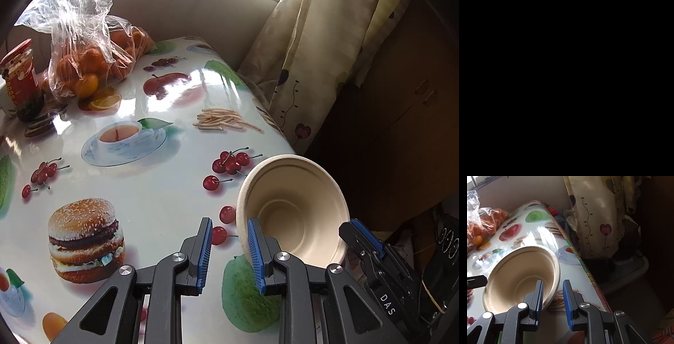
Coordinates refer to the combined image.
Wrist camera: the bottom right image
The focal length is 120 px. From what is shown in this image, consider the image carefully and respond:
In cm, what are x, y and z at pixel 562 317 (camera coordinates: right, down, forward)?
(-0.9, 8.1, 15.0)

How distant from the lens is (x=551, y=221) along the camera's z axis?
334 mm

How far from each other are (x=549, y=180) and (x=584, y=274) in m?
0.540

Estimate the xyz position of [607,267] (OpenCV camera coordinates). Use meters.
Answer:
(0.187, 0.039, 0.572)

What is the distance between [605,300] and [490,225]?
44.1 centimetres

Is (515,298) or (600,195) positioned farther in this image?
(600,195)

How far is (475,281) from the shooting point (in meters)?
0.122

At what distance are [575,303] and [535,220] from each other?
1.051 ft

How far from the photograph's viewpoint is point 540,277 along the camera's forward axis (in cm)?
18.6

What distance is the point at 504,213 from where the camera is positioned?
1.350 ft

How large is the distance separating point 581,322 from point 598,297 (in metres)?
0.106

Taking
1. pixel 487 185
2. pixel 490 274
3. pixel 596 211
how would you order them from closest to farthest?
pixel 490 274 → pixel 596 211 → pixel 487 185

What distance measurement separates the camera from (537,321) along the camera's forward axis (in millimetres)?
69

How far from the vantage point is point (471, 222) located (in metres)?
0.306

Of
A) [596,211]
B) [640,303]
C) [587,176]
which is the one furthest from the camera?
[640,303]

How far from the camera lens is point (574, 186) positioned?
325mm

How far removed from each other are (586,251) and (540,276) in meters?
0.284

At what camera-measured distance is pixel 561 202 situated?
59.7cm

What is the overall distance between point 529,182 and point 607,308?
2.016 ft

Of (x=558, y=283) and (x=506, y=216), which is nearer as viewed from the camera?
(x=558, y=283)

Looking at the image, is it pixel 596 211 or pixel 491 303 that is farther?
pixel 596 211

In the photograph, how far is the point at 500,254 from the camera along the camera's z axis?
0.905 feet

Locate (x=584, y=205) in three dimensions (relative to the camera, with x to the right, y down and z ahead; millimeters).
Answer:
(52, -180, 356)
